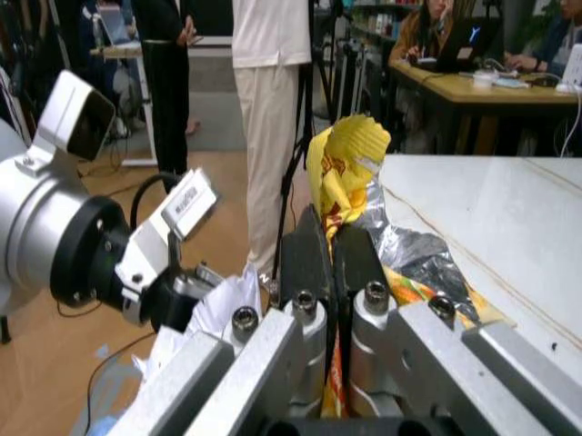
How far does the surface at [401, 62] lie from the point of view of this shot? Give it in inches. 81.8 in
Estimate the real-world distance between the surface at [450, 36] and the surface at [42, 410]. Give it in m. 2.298 m
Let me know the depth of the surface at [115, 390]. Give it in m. 1.119 m
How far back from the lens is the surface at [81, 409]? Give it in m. 1.065 m
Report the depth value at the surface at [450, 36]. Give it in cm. 163.6 cm
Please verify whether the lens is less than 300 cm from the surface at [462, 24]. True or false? true
